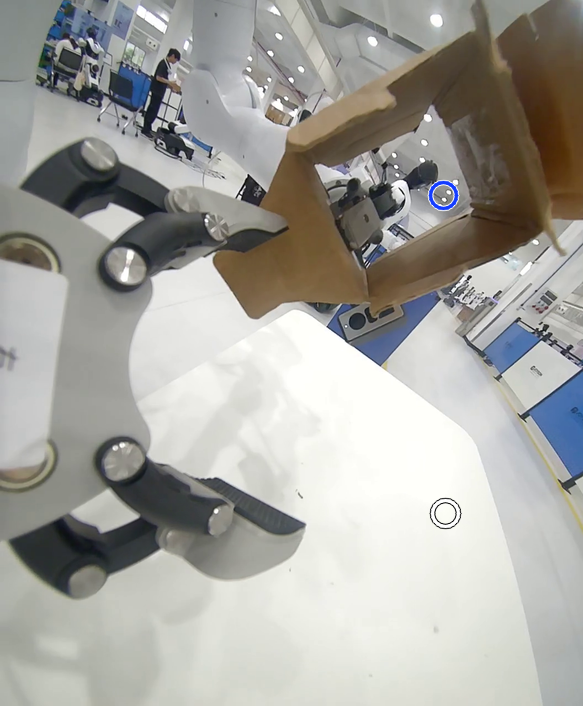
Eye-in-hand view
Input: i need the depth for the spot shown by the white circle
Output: 42.5 cm
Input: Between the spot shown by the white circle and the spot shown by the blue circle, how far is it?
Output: 653.6 cm
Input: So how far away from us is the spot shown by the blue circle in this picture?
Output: 517.3 cm
